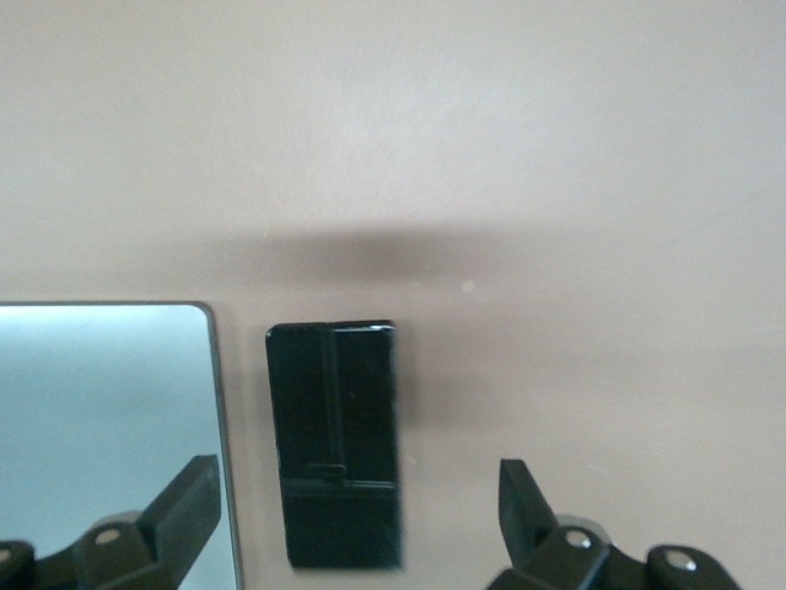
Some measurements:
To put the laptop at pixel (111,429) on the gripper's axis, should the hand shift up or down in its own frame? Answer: down
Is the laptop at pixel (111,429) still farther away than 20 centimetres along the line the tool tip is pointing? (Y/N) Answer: N
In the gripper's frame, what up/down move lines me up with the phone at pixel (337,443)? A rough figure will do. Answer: 4 centimetres down
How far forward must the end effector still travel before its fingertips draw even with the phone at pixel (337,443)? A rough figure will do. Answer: 11 centimetres
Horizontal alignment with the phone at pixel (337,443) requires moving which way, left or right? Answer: left
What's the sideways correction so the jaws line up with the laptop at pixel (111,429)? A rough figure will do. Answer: 16 centimetres left
